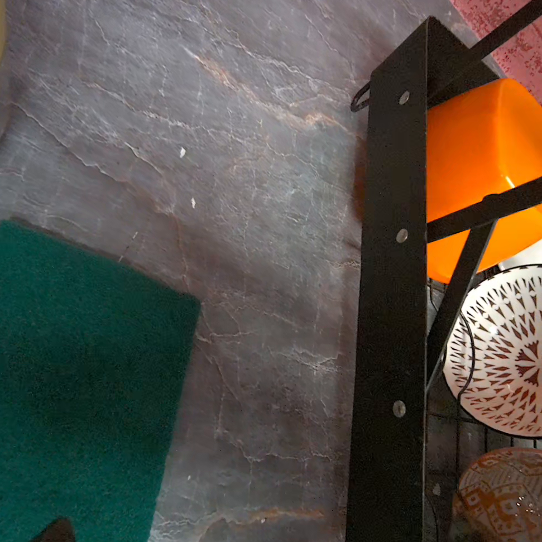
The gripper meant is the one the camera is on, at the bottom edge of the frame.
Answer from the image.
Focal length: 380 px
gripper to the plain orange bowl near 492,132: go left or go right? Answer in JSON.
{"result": "right"}
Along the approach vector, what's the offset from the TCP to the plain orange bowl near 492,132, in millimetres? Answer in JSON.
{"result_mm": 172}
